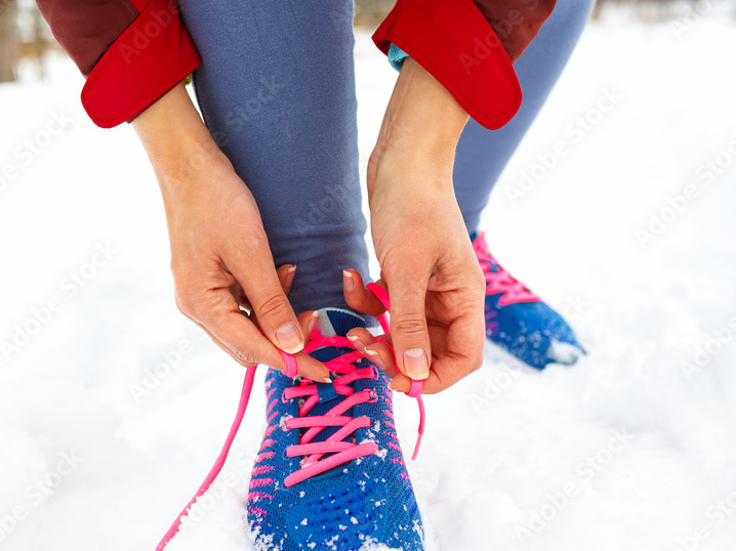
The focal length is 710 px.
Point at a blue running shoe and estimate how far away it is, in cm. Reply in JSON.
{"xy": [331, 462], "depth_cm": 39.0}
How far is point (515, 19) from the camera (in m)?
0.34
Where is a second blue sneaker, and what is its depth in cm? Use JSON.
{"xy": [523, 318], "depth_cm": 57.3}
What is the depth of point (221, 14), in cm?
35.1
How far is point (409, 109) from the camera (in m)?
0.36
